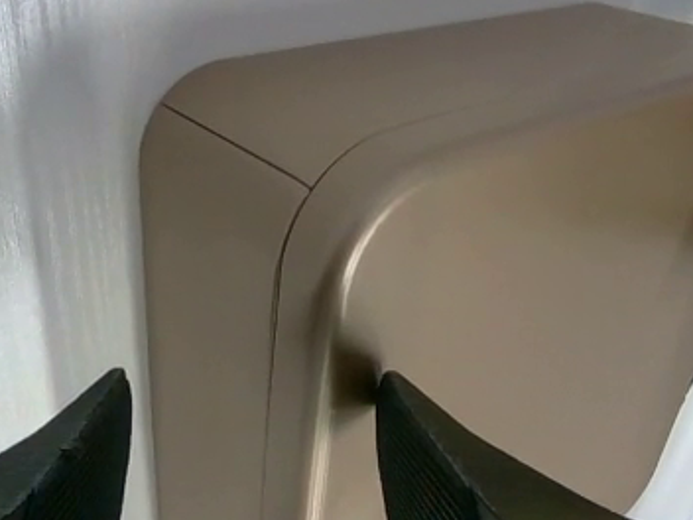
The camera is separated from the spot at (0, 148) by 5.6 inches.
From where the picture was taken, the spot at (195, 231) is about 6.0 inches away.
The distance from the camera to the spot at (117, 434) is 4.9 inches.
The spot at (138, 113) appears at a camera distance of 6.3 inches.
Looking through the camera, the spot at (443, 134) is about 5.7 inches away.
